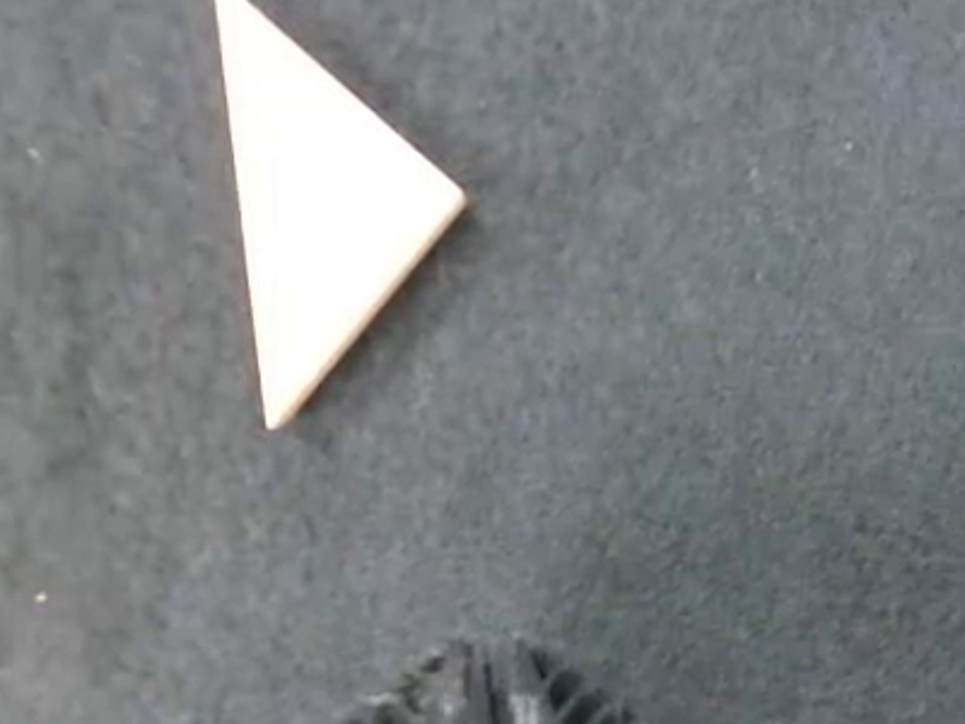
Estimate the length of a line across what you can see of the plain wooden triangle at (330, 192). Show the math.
Physical size ~ 2.3 cm
Edges: (240, 203), (448, 178)
Apparent size = sqrt((448 - 240)**2 + (203 - 178)**2) = 209 px
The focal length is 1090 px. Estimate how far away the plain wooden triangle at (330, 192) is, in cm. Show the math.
Depth = focal length * physical size / apparent size = 1090 * 2.3 / 209 = 12.0 cm
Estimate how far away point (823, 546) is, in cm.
13.7
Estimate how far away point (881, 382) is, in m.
0.13
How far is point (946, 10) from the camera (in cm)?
12.8
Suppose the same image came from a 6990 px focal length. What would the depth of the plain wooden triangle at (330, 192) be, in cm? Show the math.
Depth = focal length * physical size / apparent size = 6990 * 2.3 / 209 = 76.9 cm
